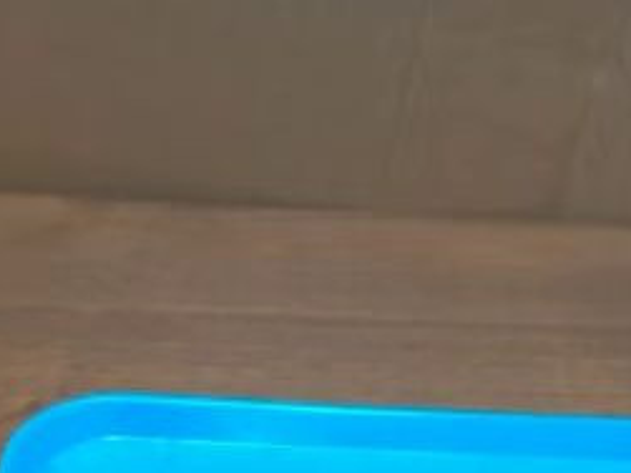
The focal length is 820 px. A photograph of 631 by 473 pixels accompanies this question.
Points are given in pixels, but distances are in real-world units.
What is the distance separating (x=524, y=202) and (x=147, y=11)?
0.322 metres

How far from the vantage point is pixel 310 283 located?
518 mm

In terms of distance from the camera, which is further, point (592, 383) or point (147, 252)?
point (147, 252)

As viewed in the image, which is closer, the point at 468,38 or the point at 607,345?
the point at 607,345

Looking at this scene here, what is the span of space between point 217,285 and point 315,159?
0.158m

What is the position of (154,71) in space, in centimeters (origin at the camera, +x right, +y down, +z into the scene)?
(-11.2, -11.3, 56.7)

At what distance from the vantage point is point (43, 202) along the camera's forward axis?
575mm

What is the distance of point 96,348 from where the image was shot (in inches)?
16.53

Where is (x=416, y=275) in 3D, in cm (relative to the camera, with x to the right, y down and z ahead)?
(6.4, 2.7, 54.9)

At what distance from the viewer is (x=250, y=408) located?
372 millimetres

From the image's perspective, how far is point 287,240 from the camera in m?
0.572

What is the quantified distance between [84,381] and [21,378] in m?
0.031

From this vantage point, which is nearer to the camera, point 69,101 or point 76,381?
point 76,381

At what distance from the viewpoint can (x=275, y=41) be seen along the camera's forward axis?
0.572 metres

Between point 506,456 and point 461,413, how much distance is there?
0.028 m

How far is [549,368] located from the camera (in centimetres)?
46.6

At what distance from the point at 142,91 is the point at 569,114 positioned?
313 mm

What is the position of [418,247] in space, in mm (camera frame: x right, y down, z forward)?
(70, 9, 586)

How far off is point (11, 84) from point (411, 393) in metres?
0.345

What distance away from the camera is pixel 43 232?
53.4 centimetres

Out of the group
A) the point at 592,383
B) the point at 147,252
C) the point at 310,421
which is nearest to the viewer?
the point at 310,421

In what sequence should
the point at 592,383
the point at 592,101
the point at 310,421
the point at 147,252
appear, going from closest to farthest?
the point at 310,421, the point at 592,383, the point at 147,252, the point at 592,101

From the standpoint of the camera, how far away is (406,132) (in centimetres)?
61.9
